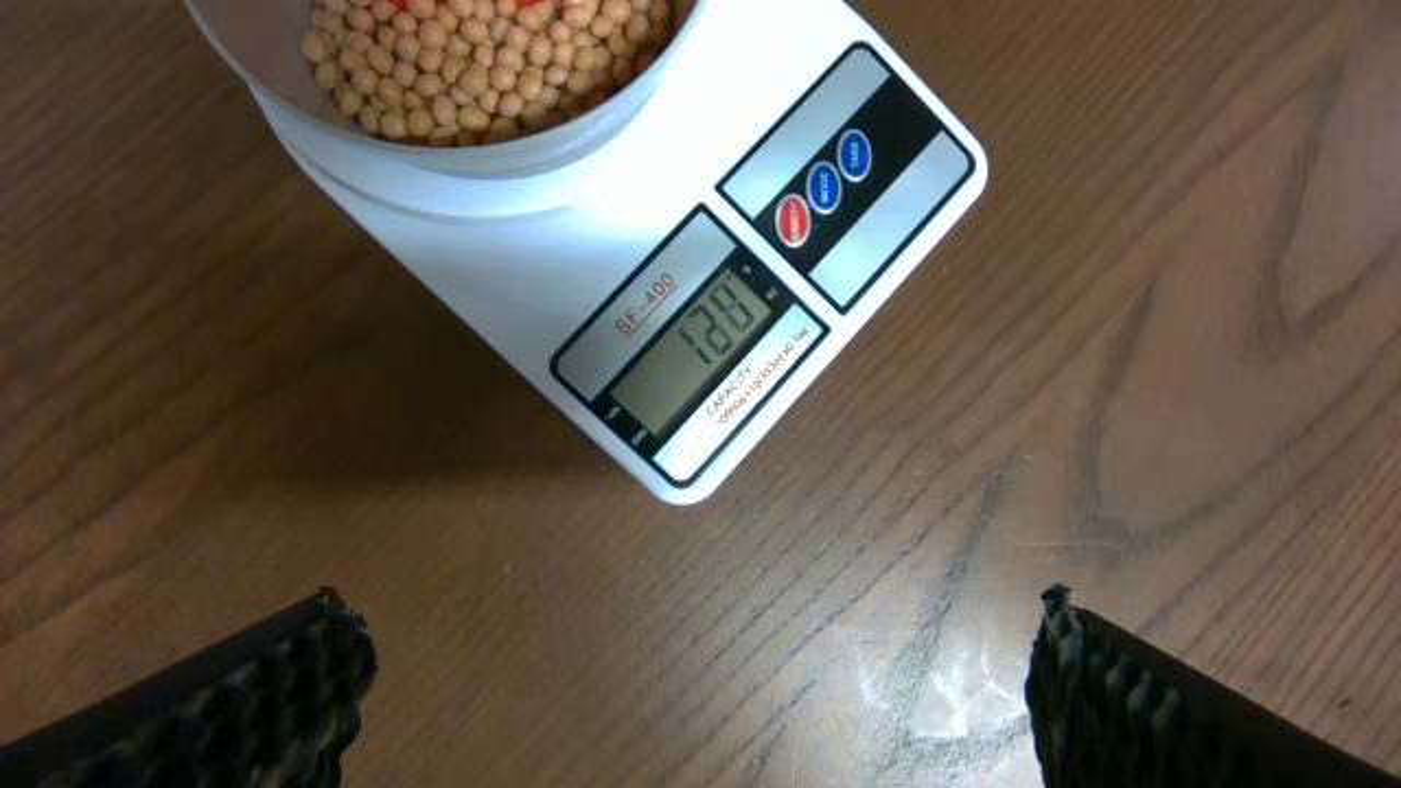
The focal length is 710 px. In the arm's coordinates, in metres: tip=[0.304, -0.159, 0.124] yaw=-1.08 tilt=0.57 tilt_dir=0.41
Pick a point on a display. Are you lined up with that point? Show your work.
Display: pixel (727, 316)
Spot straight below the gripper: (680, 549)
Gap right in the image ≈ 0.013 m
Gap up in the image ≈ 0.070 m
Image right, in the arm's axes = (cos(yaw), sin(yaw)) = (cos(-1.08), sin(-1.08)) = (0.471, -0.882)
Image up, in the arm's axes = (-sin(yaw), cos(yaw)) = (0.882, 0.471)
Move = gap right · image right + gap up · image up = 0.013 · (0.471, -0.882) + 0.070 · (0.882, 0.471) = (0.068, 0.022) m
New position = tip + move = (0.304, -0.159) + (0.068, 0.022) = (0.372, -0.137) m
Length of the move = √(0.068² + 0.022²) = 0.071 m
Lined up (within 0.02 m)? 0.071 ≥ 0.02, so no
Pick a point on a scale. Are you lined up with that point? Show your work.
Scale: pixel (668, 272)
Spot straight below the gripper: (680, 549)
Gap right in the image ≈ -0.005 m
Gap up in the image ≈ 0.083 m
Image right, in the arm's axes = (cos(yaw), sin(yaw)) = (cos(-1.08), sin(-1.08)) = (0.471, -0.882)
Image up, in the arm's axes = (-sin(yaw), cos(yaw)) = (0.882, 0.471)
Move = gap right · image right + gap up · image up = -0.005 · (0.471, -0.882) + 0.083 · (0.882, 0.471) = (0.071, 0.044) m
New position = tip + move = (0.304, -0.159) + (0.071, 0.044) = (0.375, -0.115) m
Length of the move = √(0.071² + 0.044²) = 0.084 m
Lined up (within 0.02 m)? 0.084 ≥ 0.02, so no
